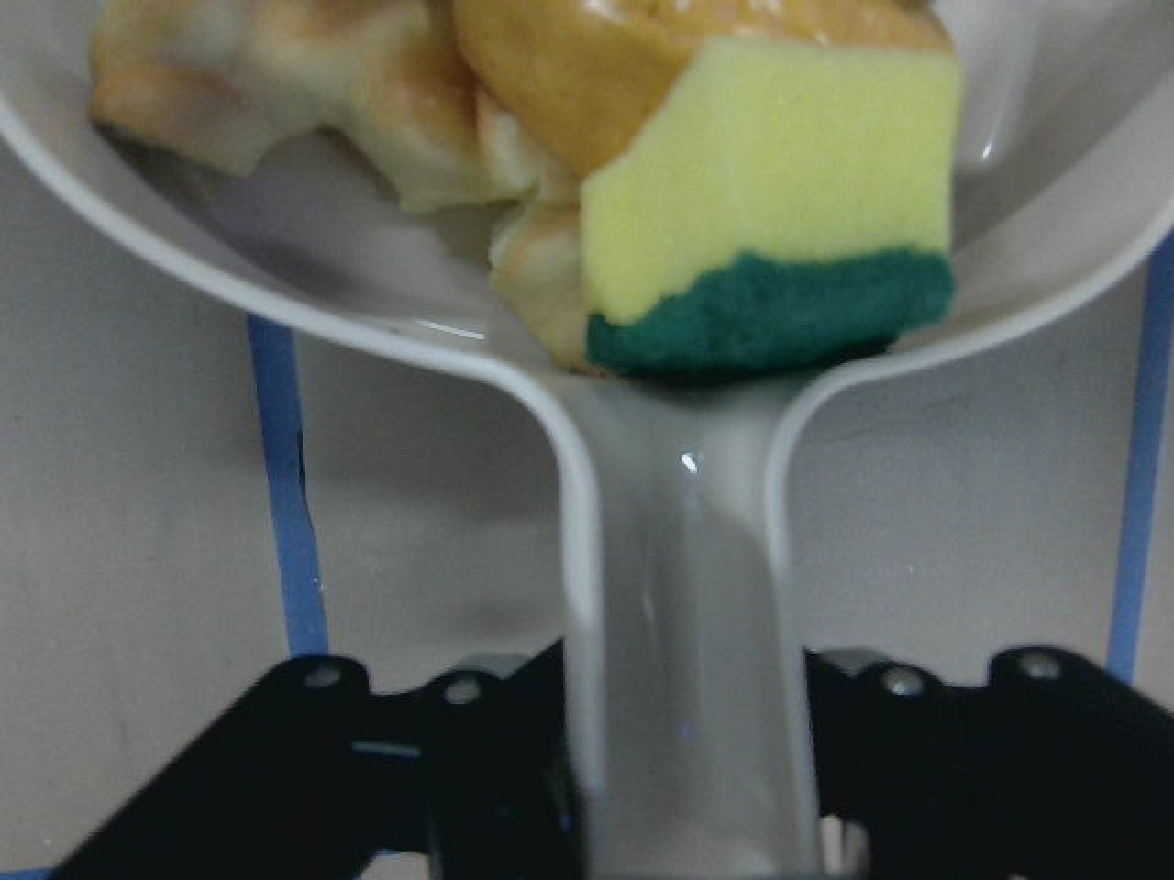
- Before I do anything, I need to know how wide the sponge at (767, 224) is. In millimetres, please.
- 56 millimetres
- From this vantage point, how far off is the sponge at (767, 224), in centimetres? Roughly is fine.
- 12 centimetres
